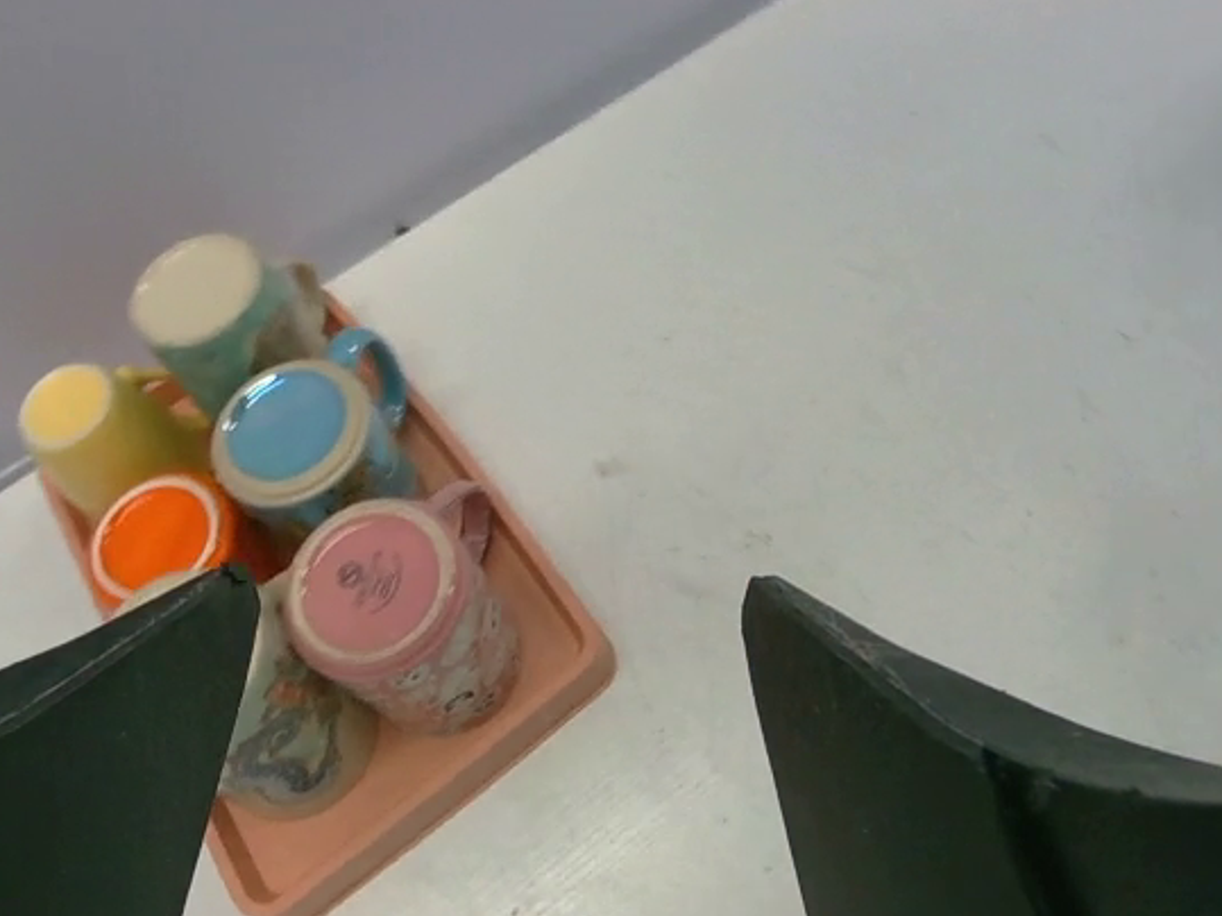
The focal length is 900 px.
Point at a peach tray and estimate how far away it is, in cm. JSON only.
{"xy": [289, 871], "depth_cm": 44.8}
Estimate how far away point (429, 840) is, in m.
0.46
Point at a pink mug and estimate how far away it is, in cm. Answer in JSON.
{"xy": [395, 615], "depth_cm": 37.6}
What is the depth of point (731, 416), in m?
0.54
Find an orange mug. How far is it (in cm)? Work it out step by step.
Position in the image: (173, 524)
Edges: (89, 551), (250, 521)
Size in the image = √((250 - 89)² + (551 - 521)²) = 164 px
Actual size ≈ 8.2 cm
Distance = focal length · actual size / size in the image = 900 · 8.2 / 164 = 45.0 cm
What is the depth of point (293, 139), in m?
0.58
